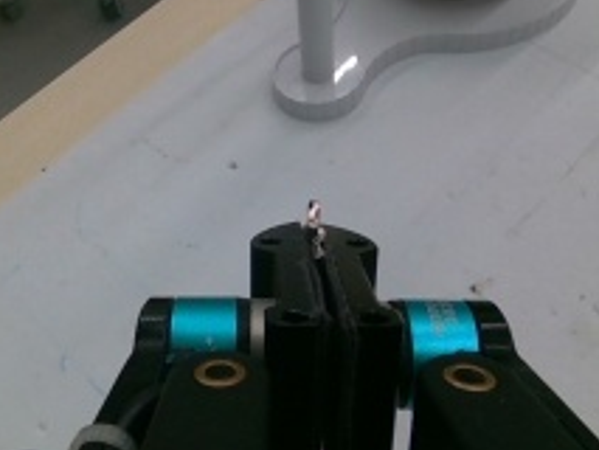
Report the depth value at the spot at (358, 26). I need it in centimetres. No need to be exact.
In this image, the depth of the spot at (358, 26) is roughly 41 centimetres.
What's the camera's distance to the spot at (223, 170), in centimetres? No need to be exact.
Relative to the camera, the spot at (223, 170) sits at a depth of 37 centimetres.
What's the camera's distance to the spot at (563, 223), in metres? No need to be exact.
The spot at (563, 223) is at a depth of 0.34 metres.
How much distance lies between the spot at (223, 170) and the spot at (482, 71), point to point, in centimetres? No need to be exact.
In the real scene, the spot at (223, 170) and the spot at (482, 71) are separated by 17 centimetres, point to point.
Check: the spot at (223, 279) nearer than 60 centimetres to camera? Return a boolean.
True
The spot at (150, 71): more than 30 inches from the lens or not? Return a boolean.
False
